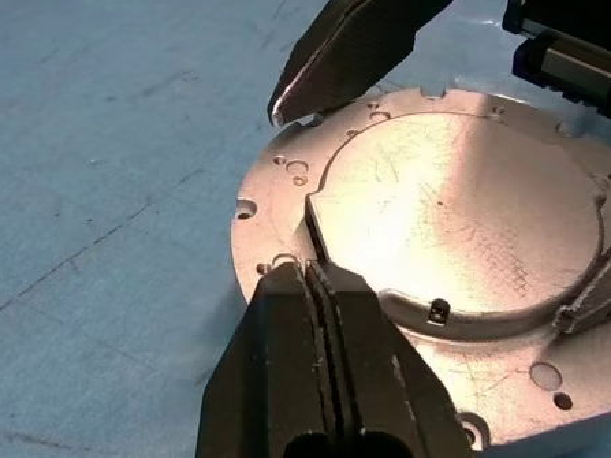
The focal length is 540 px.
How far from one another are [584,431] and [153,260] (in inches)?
4.18

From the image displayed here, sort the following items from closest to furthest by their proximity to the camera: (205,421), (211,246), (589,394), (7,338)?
(205,421)
(589,394)
(7,338)
(211,246)

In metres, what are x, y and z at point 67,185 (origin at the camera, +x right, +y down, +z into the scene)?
(-0.075, -0.014, 0.164)

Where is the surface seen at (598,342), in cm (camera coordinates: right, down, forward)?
(5.2, 2.0, 10.0)

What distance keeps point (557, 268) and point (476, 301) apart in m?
0.02

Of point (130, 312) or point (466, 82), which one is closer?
point (130, 312)

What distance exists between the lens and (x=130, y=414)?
115 mm

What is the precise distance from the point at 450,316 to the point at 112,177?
0.379 feet

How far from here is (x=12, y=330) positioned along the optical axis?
127mm

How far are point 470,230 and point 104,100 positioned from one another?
147 millimetres

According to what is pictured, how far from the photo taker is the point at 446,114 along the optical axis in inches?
5.24

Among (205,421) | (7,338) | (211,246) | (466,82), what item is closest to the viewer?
(205,421)

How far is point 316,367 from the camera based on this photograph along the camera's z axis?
70 millimetres

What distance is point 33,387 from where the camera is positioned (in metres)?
0.12

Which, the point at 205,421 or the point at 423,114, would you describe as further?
the point at 423,114

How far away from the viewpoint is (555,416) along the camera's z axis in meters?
0.09

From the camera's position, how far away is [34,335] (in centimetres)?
12.7

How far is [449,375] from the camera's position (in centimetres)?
9.7

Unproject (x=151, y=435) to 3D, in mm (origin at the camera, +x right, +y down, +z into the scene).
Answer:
(-33, 44, 112)

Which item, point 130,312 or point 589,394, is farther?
point 130,312

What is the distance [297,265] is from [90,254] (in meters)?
0.07

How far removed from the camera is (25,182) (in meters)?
0.16

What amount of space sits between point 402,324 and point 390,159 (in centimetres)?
4.0
